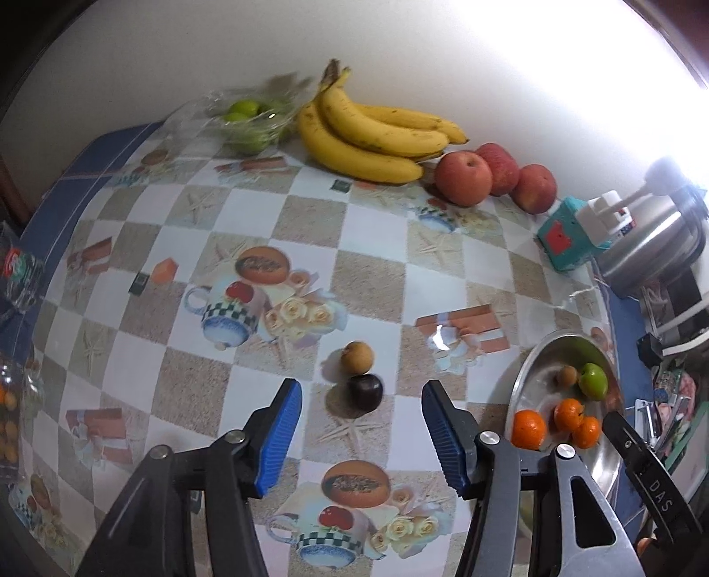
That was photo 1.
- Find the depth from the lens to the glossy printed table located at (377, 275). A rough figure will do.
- 25cm
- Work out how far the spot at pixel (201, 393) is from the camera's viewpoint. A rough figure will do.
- 19cm
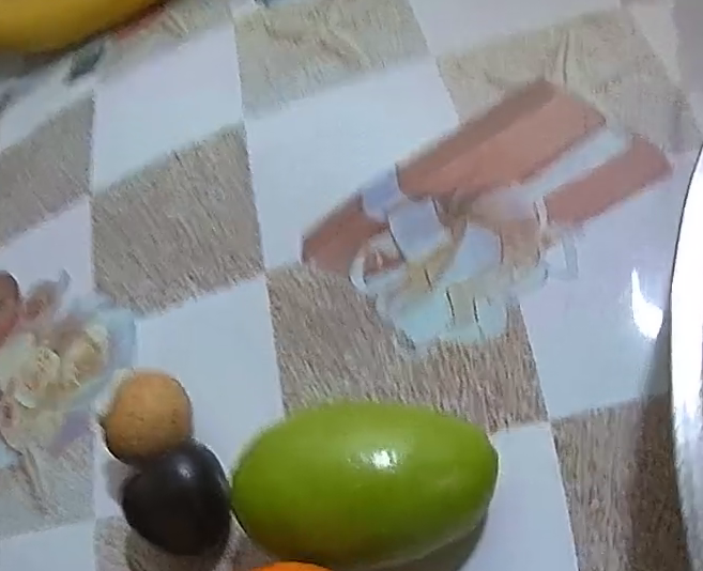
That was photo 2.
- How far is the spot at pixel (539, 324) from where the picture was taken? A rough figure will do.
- 16cm
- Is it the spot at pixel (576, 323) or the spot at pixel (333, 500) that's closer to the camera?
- The spot at pixel (333, 500)
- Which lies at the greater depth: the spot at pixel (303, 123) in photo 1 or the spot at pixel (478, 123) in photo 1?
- The spot at pixel (478, 123) in photo 1
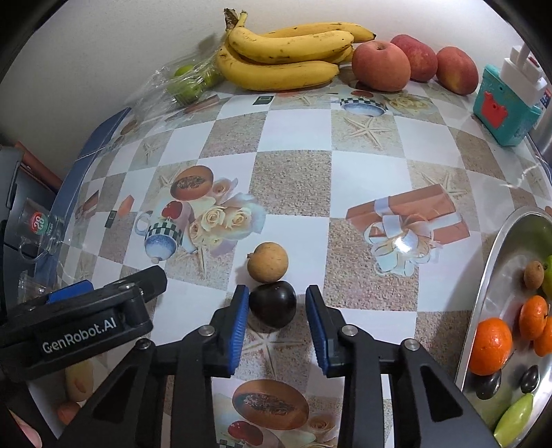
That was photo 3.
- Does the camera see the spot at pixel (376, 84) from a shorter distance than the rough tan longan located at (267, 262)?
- No
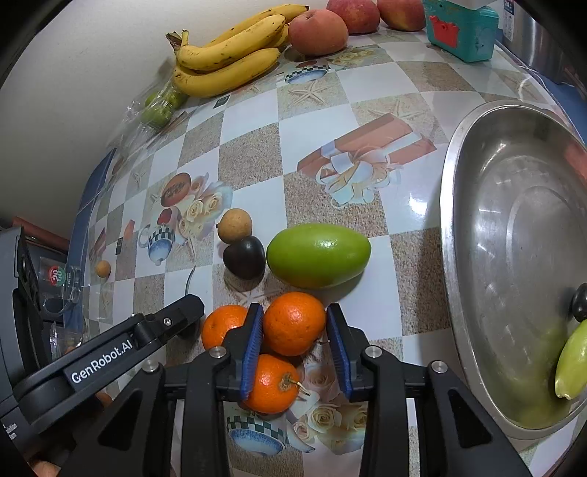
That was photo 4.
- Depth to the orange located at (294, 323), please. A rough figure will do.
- 11cm
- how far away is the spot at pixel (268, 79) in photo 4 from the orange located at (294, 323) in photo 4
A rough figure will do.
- 27cm
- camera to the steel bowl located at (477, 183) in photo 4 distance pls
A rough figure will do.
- 11cm
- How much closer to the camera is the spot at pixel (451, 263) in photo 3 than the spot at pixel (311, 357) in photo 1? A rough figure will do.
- 10cm
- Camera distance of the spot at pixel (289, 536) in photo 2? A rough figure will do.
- 13cm
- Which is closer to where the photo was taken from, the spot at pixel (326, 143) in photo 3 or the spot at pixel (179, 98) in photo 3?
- The spot at pixel (326, 143) in photo 3
